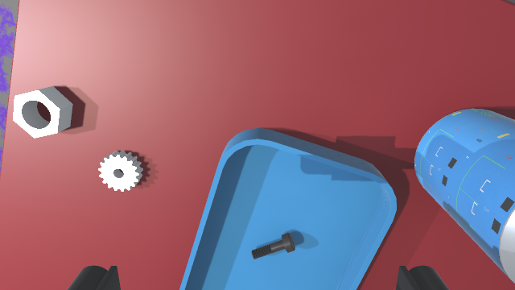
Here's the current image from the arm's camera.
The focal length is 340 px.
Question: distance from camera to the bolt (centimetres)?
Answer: 27 cm

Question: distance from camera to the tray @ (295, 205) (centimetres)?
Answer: 27 cm

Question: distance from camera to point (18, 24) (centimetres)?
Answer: 24 cm

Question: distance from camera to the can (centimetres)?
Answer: 19 cm

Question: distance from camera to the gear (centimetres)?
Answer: 27 cm

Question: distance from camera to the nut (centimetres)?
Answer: 25 cm

